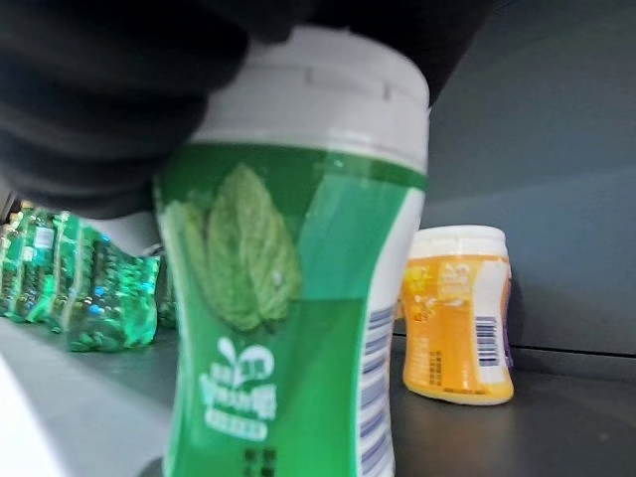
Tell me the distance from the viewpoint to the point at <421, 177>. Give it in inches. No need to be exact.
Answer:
3
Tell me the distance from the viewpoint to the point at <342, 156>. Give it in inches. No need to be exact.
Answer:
2
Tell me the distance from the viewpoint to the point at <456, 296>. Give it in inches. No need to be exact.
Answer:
7
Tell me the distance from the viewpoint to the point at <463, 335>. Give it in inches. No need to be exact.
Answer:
7
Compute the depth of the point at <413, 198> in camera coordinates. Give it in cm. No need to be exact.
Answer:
6
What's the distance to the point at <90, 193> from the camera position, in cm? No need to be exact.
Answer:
6
